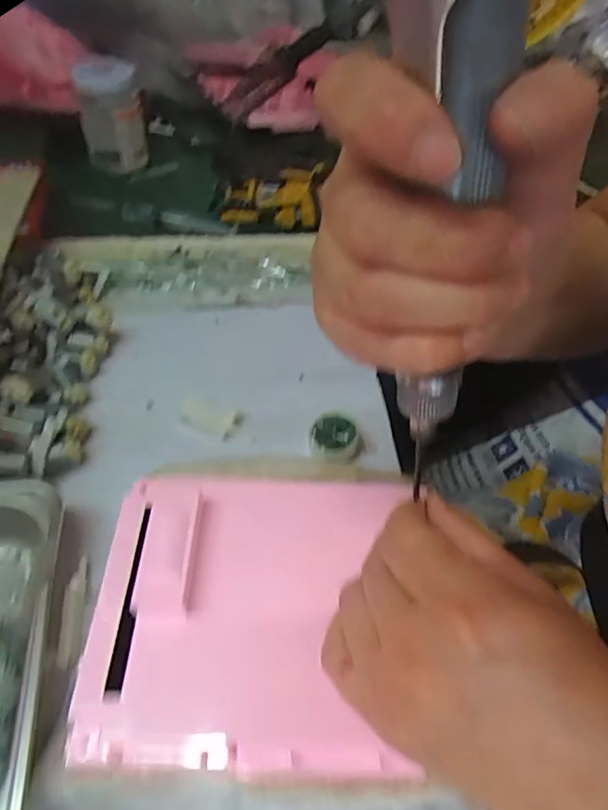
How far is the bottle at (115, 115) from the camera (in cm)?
55.8
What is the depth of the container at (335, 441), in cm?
35.3
